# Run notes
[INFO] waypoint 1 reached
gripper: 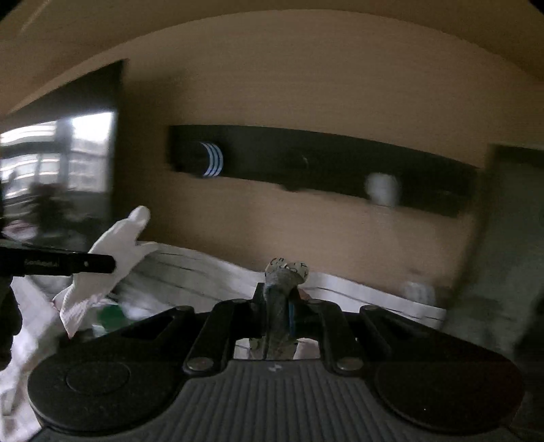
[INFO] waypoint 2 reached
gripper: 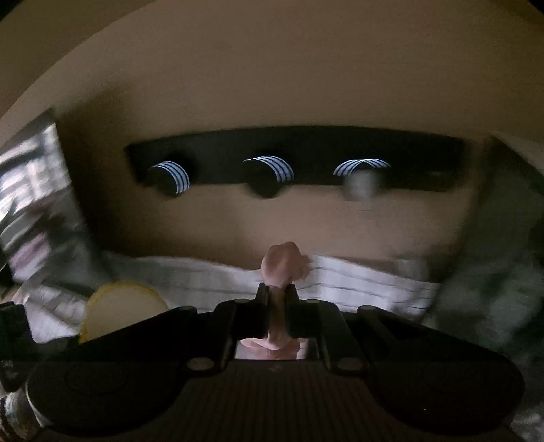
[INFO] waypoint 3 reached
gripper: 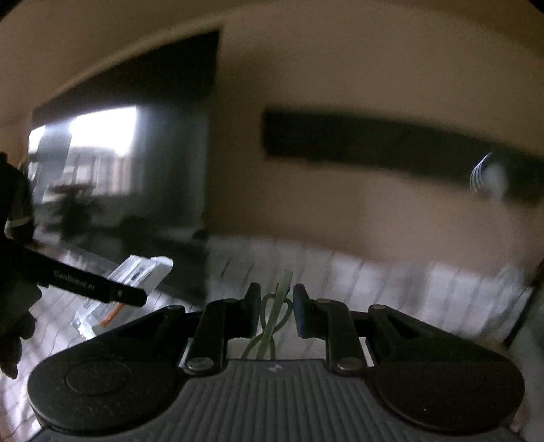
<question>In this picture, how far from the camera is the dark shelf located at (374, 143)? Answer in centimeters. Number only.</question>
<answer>32.9</answer>
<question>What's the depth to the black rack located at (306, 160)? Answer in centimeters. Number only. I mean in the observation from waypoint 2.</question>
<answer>31.2</answer>
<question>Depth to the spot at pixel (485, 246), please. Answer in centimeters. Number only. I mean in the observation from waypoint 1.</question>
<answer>26.3</answer>
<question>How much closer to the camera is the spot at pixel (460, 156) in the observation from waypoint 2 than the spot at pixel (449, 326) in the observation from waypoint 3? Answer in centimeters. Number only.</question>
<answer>10.0</answer>
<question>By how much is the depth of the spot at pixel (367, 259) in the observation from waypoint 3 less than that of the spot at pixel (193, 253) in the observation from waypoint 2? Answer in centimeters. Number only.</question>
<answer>9.2</answer>
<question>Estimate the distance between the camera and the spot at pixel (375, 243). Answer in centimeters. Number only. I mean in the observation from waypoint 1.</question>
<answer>36.2</answer>
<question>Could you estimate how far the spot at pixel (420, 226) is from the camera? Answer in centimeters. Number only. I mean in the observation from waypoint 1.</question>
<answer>33.3</answer>
